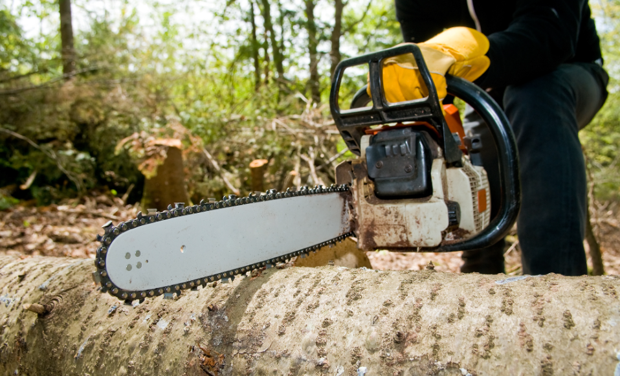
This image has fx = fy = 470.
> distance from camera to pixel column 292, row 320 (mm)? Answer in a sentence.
The camera is 593 mm from pixel column 292, row 320.
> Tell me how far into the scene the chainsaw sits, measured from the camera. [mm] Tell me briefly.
Looks like 847 mm.
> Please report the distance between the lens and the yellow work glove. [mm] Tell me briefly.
780 mm from the camera.
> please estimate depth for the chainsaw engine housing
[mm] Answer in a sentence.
It's roughly 797 mm from the lens.
